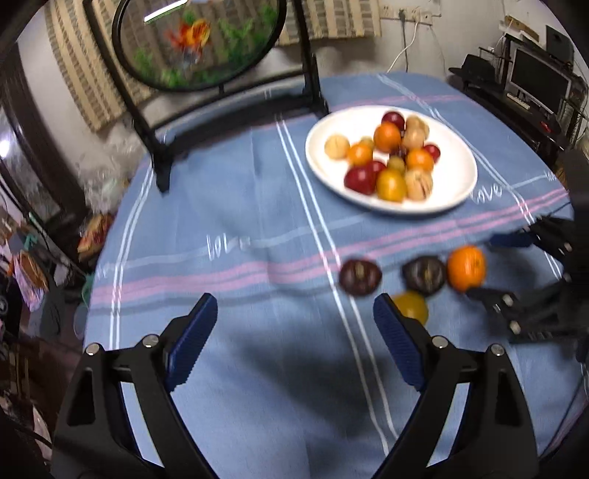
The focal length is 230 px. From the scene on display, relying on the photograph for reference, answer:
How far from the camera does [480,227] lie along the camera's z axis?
0.700 feet

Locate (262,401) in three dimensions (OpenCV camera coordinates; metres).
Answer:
(-0.028, 0.150, 0.161)

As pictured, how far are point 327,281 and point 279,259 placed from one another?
59 mm

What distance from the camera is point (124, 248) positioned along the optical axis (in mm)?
294

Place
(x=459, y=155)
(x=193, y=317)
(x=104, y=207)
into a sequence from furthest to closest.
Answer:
(x=104, y=207), (x=459, y=155), (x=193, y=317)

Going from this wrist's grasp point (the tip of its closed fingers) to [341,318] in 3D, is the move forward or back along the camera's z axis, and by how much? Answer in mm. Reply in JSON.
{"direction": "forward", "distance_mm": 70}

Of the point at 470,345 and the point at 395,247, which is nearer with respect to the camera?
the point at 470,345

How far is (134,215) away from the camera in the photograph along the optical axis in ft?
1.116

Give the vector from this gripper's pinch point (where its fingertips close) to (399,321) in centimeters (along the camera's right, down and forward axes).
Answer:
(4.6, 0.3, -4.6)

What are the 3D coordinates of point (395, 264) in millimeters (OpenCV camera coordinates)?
(105, 32, 217)

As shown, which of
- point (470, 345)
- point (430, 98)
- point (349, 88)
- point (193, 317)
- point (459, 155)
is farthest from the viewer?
point (349, 88)

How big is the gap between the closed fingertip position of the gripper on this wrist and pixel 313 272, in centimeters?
10.2

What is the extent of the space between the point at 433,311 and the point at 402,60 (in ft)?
4.014

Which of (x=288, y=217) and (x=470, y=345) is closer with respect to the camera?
(x=470, y=345)

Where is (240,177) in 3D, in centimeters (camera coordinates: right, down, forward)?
(-8.3, -8.7, 33.8)

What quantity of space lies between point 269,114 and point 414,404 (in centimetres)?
49.5

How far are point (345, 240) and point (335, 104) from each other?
33.8 cm

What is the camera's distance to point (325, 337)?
0.191 meters

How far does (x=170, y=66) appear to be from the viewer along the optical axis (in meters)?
0.266

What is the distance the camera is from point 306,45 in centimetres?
30.5

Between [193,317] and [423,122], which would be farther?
[423,122]

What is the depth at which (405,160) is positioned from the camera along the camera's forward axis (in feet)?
0.869

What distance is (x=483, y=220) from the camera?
8.55 inches

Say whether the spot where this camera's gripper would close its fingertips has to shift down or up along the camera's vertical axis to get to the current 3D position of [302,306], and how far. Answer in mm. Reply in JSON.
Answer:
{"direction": "down", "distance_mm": 35}

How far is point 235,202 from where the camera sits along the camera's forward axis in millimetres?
310

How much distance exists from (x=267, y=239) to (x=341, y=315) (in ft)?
0.401

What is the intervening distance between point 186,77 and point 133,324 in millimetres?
398
